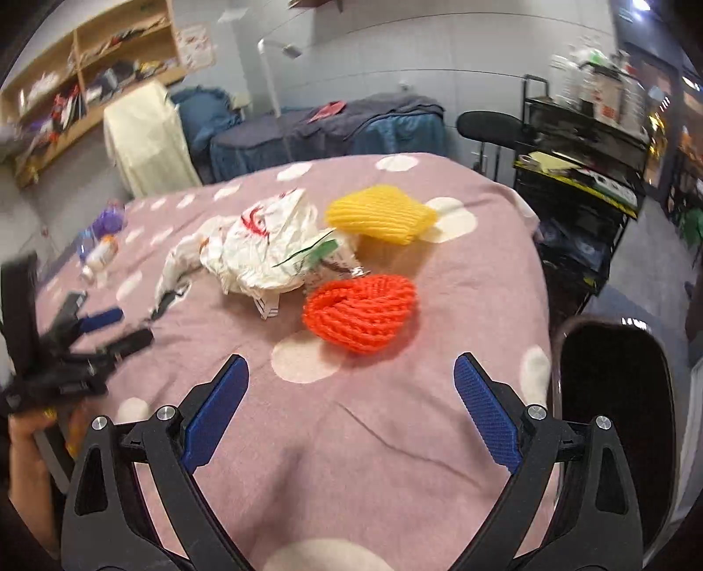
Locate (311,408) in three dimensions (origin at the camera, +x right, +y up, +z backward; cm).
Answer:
(-2.7, -8.2, -16.3)

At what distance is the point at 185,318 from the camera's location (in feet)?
0.798

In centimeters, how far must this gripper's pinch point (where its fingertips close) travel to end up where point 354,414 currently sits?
4.6

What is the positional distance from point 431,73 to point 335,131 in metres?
0.713

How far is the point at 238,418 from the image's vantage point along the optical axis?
0.156 metres

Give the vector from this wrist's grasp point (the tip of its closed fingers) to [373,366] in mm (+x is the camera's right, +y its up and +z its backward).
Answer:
(14, -22, -59)

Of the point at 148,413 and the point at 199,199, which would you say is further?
the point at 199,199

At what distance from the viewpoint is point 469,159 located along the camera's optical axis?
1143mm

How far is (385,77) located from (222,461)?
64.56 inches

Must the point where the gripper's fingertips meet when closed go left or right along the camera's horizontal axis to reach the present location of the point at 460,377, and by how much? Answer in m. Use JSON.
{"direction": "right", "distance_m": 0.046}

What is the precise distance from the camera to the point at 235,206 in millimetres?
452

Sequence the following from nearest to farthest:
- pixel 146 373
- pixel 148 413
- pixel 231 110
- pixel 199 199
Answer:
pixel 148 413, pixel 146 373, pixel 199 199, pixel 231 110

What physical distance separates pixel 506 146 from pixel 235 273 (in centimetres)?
100.6

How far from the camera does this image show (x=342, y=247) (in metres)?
0.260

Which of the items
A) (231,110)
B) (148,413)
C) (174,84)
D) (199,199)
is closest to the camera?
(148,413)

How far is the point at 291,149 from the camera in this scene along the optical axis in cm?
83.2

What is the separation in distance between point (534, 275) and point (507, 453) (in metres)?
0.206

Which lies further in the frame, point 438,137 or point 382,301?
point 438,137

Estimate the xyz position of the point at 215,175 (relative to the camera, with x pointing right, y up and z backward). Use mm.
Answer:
(-1097, 875, -1838)

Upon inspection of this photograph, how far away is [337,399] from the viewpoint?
0.167 meters

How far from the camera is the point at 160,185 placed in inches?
46.48

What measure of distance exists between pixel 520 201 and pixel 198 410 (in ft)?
1.393

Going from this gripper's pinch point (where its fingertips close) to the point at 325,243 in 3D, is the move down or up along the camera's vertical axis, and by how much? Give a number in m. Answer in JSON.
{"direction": "up", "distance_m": 0.073}

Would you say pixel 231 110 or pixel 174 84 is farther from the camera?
pixel 231 110

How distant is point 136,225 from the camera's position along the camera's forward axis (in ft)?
2.064

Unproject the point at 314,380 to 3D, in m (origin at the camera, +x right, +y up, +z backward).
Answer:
(-0.029, -0.072, -0.195)

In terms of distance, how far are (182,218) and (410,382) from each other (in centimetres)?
62.0
